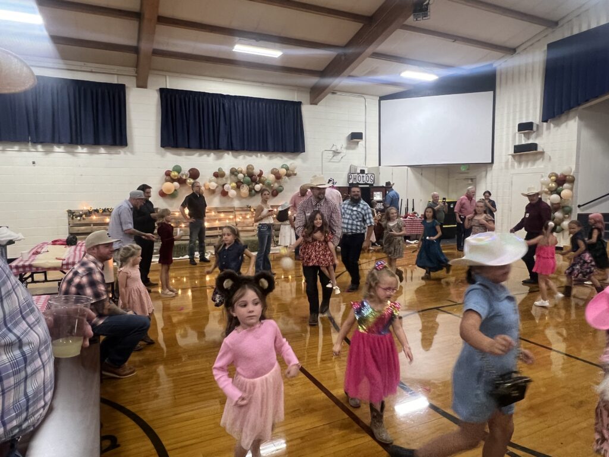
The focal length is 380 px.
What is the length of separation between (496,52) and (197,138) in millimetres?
8086

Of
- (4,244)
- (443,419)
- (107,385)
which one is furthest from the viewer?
(4,244)

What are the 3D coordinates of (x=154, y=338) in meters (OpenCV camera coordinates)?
(-1.58, 1.16, 4.01)

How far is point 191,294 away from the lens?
572 centimetres

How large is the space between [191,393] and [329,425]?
1.12 m

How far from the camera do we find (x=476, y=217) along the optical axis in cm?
627

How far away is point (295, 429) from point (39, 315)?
1.82 meters

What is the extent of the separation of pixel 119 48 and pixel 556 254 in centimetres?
1046

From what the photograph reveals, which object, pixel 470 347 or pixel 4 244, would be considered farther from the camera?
pixel 4 244

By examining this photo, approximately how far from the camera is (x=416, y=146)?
11875mm

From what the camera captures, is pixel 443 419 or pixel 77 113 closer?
pixel 443 419

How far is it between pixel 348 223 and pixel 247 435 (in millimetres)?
3955

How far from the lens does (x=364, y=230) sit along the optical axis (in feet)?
18.2

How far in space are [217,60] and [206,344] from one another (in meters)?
7.32

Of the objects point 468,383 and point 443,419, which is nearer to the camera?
point 468,383

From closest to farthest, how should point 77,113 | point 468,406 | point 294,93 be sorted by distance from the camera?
point 468,406
point 77,113
point 294,93

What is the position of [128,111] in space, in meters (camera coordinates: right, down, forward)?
(-4.20, -2.79, 9.09)

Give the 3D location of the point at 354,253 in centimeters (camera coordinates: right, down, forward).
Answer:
(74, 37, 563)

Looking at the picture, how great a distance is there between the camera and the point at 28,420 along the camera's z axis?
107cm

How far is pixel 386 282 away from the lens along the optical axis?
2328 millimetres

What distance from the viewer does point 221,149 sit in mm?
9891

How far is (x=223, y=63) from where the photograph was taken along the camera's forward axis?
357 inches
